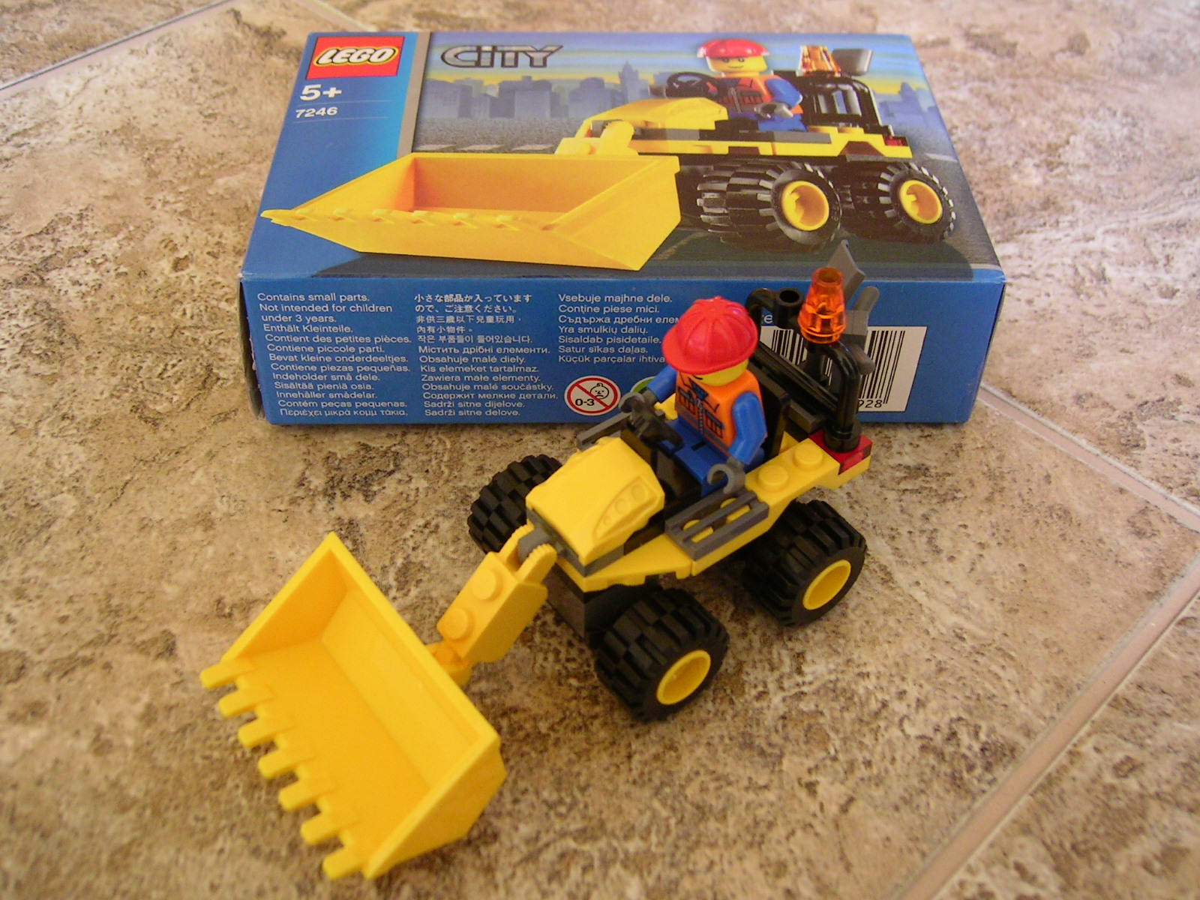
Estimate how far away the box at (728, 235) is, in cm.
27.2
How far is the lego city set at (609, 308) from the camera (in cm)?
27.2
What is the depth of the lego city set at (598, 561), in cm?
19.8
